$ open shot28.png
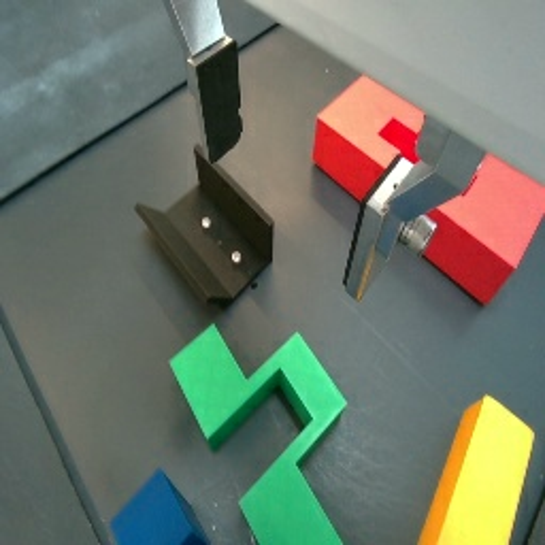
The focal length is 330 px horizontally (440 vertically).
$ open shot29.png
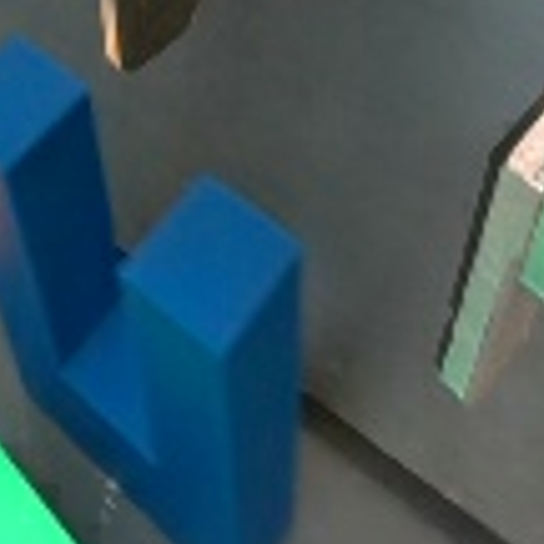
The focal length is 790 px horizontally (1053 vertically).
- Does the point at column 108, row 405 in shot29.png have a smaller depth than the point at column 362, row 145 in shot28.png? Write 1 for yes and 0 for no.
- 1
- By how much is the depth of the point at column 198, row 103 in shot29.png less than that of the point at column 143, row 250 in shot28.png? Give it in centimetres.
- 7.5 cm.
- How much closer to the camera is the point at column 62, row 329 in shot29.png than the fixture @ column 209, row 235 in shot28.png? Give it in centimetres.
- 13.0 cm.
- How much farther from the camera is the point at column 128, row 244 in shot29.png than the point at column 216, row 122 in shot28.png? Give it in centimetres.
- 14.3 cm.
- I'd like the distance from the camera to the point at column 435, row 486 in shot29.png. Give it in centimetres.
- 25.2 cm.
